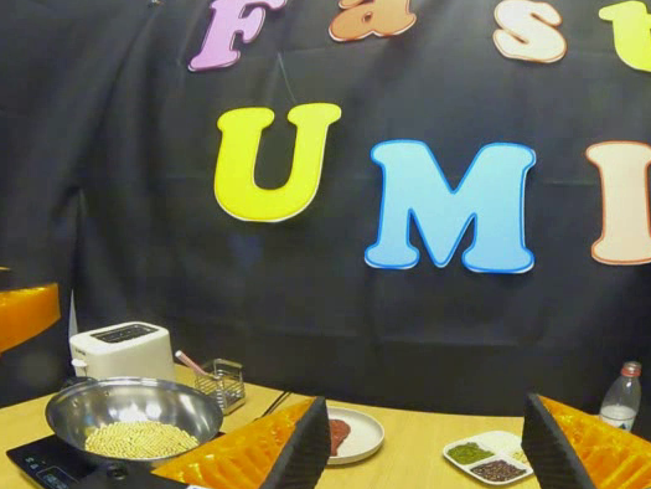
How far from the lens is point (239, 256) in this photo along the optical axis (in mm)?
978

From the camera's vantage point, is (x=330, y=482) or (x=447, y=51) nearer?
(x=330, y=482)

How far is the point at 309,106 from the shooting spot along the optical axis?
3.069ft

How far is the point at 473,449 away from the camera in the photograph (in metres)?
0.57

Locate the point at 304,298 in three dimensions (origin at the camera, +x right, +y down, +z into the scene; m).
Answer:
(-0.052, 0.141, 0.922)

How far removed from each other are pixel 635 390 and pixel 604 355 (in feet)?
0.95

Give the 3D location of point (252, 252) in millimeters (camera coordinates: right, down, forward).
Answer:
(-181, 23, 968)

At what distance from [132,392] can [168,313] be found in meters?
0.49

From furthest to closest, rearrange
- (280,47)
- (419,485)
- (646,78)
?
(280,47), (646,78), (419,485)

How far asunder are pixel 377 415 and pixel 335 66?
939 millimetres

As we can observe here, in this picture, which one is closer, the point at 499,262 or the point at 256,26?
the point at 499,262

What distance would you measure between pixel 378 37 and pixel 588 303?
2.941ft

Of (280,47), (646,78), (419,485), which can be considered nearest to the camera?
(419,485)

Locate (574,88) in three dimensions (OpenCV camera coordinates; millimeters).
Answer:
(554, -419, 722)

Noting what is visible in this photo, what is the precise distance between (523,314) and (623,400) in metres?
0.34

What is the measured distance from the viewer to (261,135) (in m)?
0.98

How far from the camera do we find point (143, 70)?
112.6 centimetres

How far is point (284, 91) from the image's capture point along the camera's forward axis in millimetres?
968

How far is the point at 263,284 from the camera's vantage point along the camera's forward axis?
95.6cm

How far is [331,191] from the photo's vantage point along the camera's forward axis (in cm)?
91.2

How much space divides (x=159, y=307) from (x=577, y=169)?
1.13 metres

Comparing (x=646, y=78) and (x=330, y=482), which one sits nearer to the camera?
(x=330, y=482)

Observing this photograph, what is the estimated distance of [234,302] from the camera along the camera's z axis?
97.8cm
